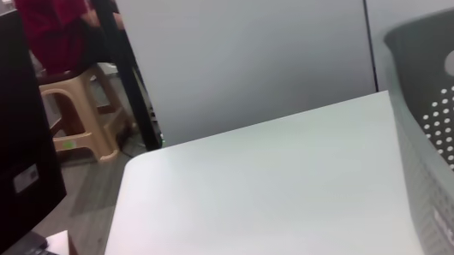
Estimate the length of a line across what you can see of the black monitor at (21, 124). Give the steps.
Physical span ≈ 34.8 cm
Endpoints: (21, 23), (21, 237)
Span in the image = 237 - 23 = 214 px
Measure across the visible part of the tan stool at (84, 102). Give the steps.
Physical span ≈ 43.2 cm
Endpoints: (76, 71), (100, 161)
Span in the image = √((100 - 76)² + (161 - 71)²) = 93 px
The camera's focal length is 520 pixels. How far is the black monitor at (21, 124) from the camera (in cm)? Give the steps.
Depth = focal length × physical span / span in the image = 520 × 34.8 / 214 = 84.6 cm
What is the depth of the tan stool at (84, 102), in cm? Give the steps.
Depth = focal length × physical span / span in the image = 520 × 43.2 / 93 = 241.5 cm
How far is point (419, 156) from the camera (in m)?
0.351
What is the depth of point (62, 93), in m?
2.348
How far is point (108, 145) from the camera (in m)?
2.425
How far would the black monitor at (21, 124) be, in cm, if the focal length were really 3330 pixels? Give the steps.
Depth = focal length × physical span / span in the image = 3330 × 34.8 / 214 = 541.5 cm
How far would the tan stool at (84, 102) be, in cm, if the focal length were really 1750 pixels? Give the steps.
Depth = focal length × physical span / span in the image = 1750 × 43.2 / 93 = 812.9 cm
